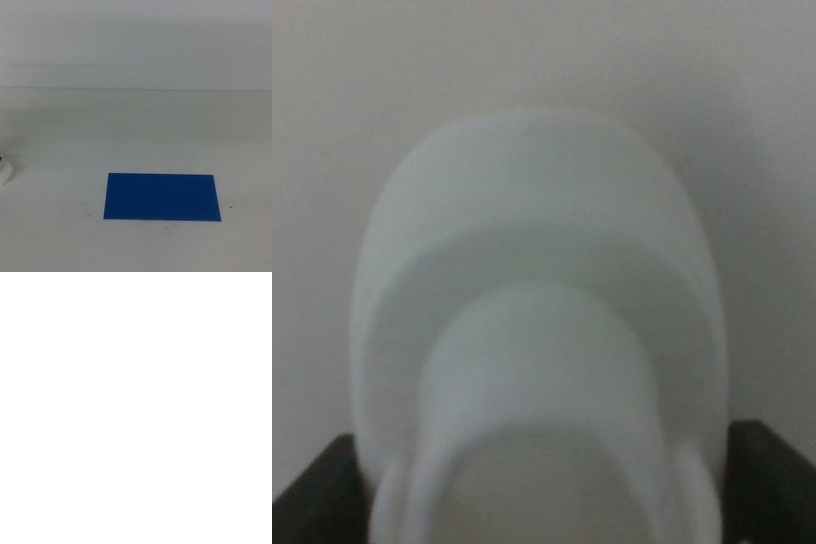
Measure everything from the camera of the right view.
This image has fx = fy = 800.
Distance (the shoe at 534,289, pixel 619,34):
37 millimetres
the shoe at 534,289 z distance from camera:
108 millimetres
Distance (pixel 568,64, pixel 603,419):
49 millimetres
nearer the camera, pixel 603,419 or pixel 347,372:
pixel 603,419
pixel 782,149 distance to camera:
116 millimetres
